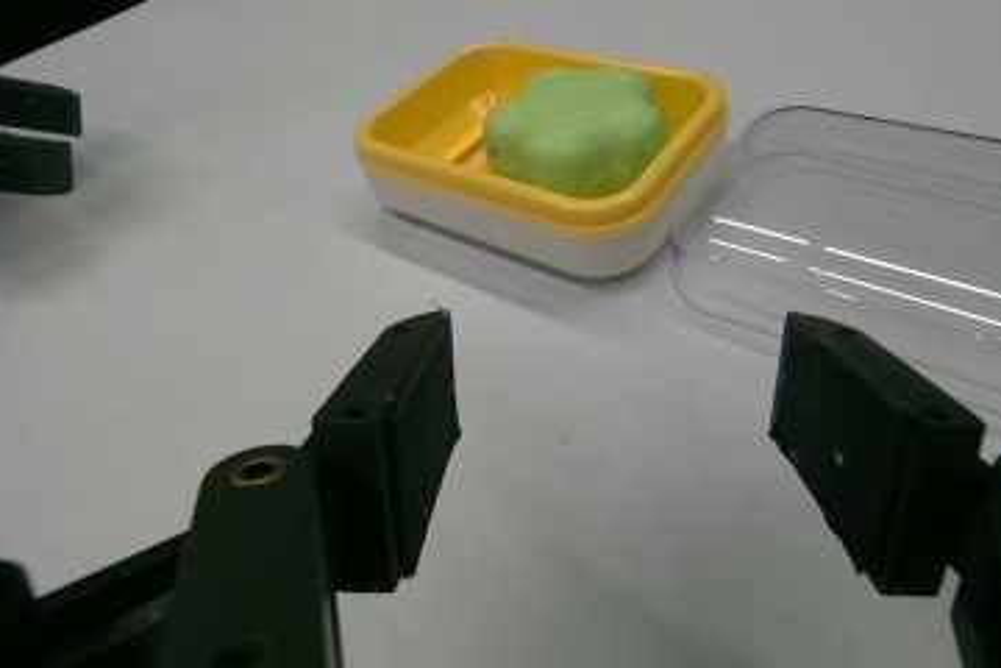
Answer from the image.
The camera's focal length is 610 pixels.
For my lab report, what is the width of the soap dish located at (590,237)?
Approximately 13.7 centimetres.

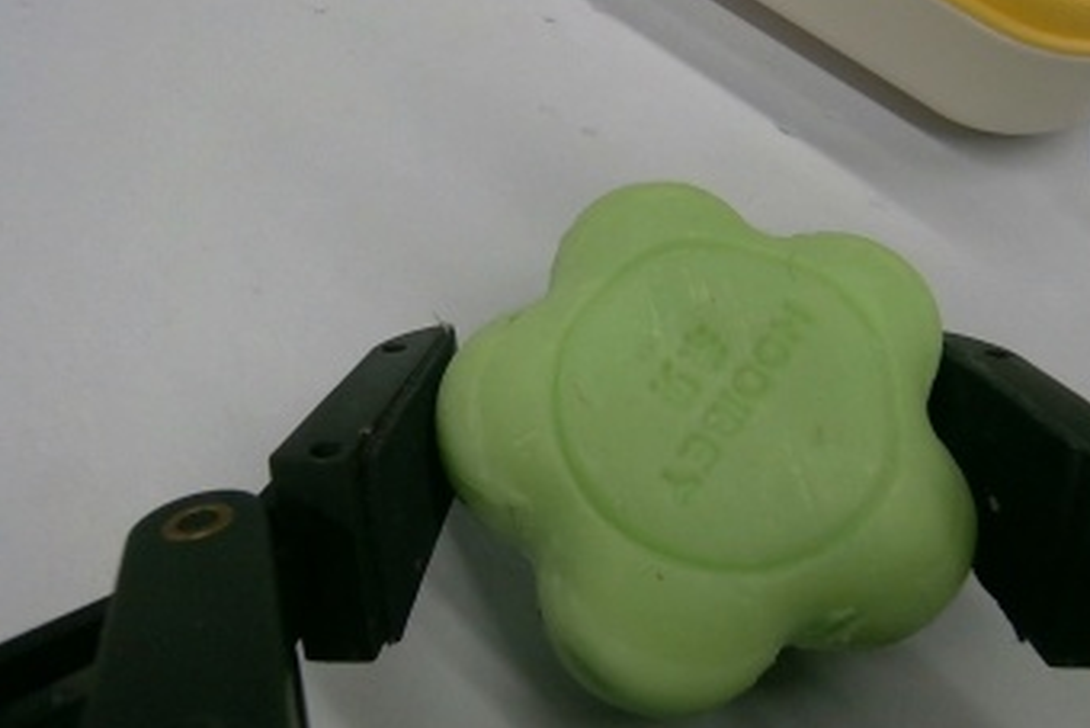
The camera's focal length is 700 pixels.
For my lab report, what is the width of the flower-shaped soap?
Approximately 5.3 centimetres.

